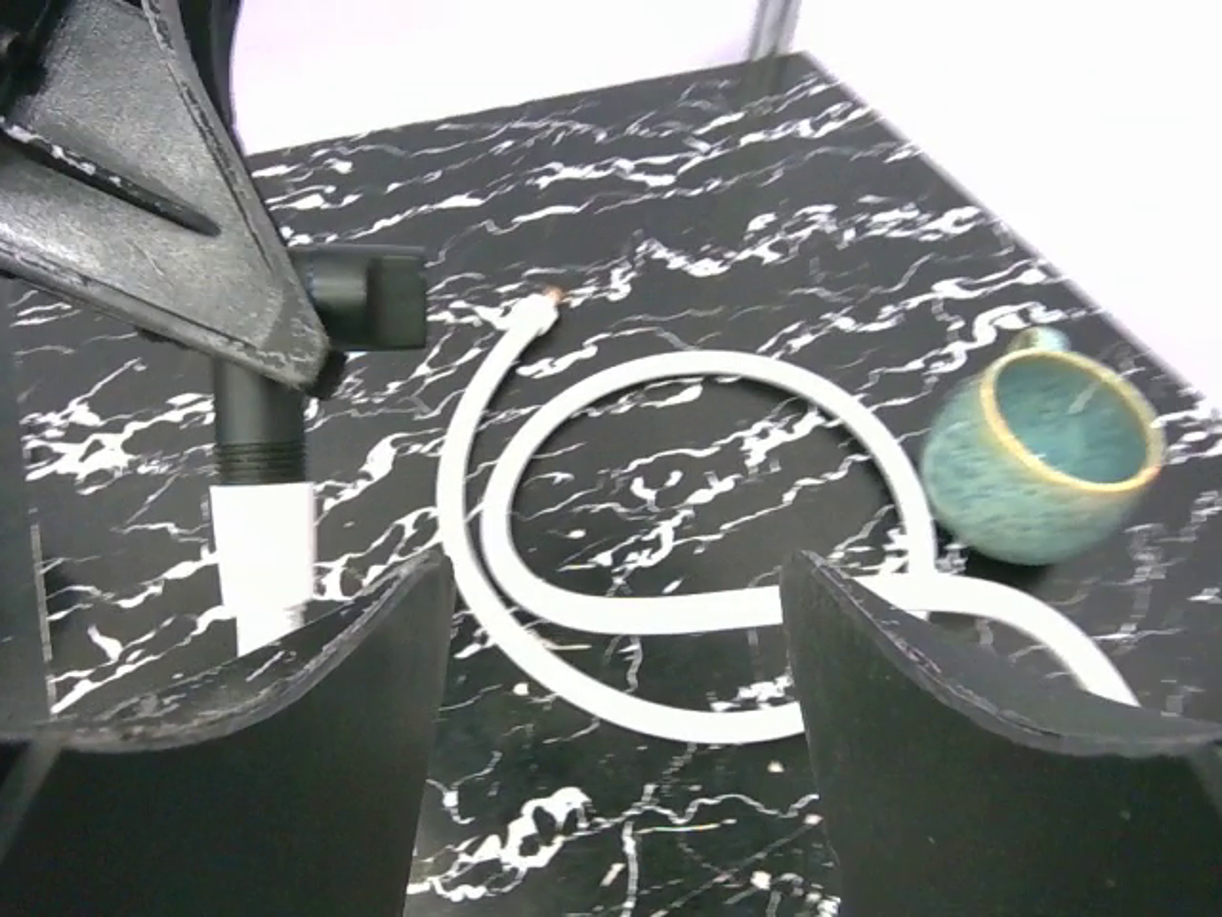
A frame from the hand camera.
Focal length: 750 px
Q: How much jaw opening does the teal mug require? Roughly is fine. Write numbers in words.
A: ten centimetres
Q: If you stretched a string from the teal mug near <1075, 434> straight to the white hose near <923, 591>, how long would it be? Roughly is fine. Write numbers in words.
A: twenty-one centimetres
